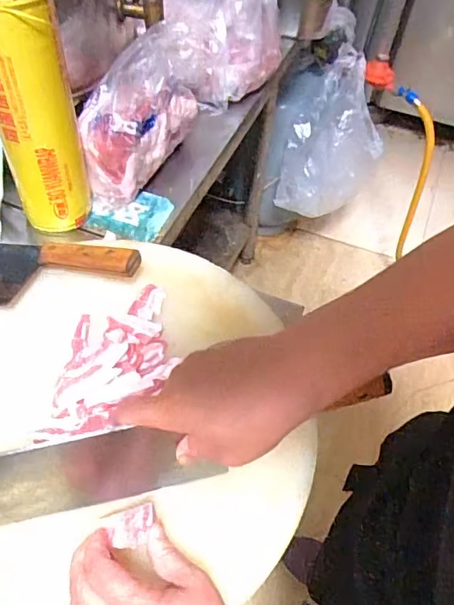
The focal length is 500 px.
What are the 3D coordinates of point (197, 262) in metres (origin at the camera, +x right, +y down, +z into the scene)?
(-0.033, -0.045, 0.565)

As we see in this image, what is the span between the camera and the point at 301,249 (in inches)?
67.47

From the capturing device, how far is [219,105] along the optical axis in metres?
0.826

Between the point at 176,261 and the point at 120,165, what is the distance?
0.149 meters

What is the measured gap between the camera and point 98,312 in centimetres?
51.0

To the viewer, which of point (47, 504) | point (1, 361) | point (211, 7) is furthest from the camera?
point (211, 7)

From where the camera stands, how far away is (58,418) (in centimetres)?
43.5

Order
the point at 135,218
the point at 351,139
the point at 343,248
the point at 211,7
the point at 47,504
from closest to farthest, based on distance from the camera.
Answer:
the point at 47,504 < the point at 135,218 < the point at 211,7 < the point at 351,139 < the point at 343,248

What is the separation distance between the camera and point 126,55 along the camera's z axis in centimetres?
62.9

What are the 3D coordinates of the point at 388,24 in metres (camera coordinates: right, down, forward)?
(0.620, -1.067, 1.972)

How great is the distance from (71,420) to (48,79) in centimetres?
34.1

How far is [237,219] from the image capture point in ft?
5.278

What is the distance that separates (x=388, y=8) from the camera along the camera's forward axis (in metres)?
1.877

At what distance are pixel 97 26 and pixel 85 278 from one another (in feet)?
1.205

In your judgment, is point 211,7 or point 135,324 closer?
point 135,324

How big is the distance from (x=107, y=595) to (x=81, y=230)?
445 millimetres

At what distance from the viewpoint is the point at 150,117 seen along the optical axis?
0.628 metres

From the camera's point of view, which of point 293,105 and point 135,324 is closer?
point 135,324

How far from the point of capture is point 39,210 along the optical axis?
617mm

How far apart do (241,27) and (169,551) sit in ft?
2.399

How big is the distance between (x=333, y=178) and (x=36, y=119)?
93.5 cm

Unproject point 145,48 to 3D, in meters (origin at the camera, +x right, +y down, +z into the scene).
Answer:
(-0.104, -0.324, 0.641)

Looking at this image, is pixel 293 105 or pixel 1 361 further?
pixel 293 105
